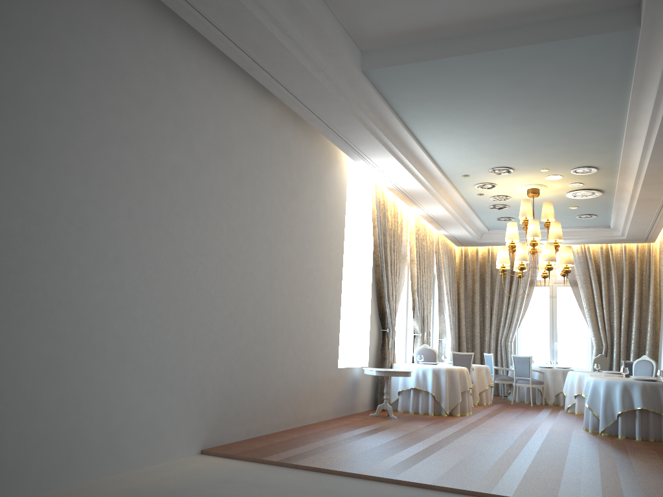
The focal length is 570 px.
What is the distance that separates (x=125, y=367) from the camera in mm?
4911

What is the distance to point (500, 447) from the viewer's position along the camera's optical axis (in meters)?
6.98

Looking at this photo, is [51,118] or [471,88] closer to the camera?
[51,118]

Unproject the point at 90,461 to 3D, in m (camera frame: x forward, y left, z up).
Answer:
(4.55, 1.91, -1.69)

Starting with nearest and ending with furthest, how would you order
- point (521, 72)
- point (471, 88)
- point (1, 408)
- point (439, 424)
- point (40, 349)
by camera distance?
point (1, 408)
point (40, 349)
point (521, 72)
point (471, 88)
point (439, 424)

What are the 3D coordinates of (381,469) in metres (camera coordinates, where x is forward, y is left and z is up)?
(5.37, -0.46, -2.07)

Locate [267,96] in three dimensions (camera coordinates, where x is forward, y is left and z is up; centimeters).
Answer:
(721, 80, 191)

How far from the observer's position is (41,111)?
4.21 metres

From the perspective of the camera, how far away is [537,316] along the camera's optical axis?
21.7m

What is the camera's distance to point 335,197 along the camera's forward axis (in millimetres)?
9097

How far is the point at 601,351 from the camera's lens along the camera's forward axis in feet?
47.3

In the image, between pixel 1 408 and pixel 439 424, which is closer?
pixel 1 408

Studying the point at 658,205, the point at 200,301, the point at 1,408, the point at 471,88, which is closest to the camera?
the point at 1,408

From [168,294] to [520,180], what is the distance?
7526mm

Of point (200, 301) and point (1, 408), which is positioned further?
point (200, 301)

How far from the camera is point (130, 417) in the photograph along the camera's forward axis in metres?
4.96

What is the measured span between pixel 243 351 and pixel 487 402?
7.87 m

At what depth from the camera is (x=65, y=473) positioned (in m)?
4.34

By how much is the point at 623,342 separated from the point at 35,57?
14.3 metres

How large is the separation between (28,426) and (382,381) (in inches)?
283

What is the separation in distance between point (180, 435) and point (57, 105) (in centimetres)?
319

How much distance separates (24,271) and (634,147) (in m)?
8.22

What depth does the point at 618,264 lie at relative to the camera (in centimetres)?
1487
